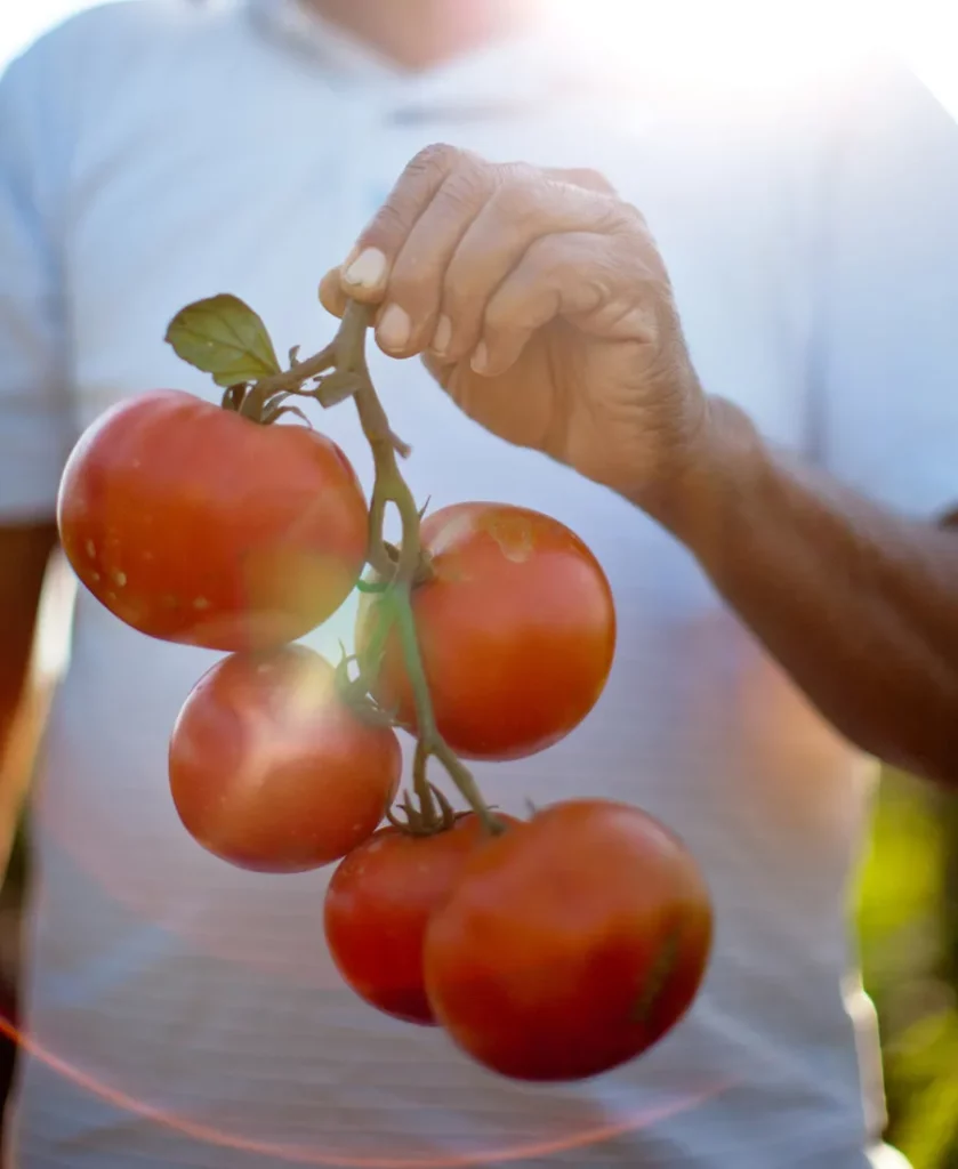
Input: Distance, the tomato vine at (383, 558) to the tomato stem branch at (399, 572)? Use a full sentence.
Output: The distance separating the tomato vine at (383, 558) and the tomato stem branch at (399, 572) is roughly 6 millimetres.
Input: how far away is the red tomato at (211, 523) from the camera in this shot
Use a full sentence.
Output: Judging by eye, the red tomato at (211, 523) is 486 millimetres from the camera.
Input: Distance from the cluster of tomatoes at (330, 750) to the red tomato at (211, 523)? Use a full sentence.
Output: Taking depth into account, the red tomato at (211, 523) and the cluster of tomatoes at (330, 750) are 65 millimetres apart.
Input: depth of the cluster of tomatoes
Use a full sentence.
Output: The estimated depth of the cluster of tomatoes from the camera is 491 millimetres.
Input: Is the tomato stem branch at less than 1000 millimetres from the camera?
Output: yes
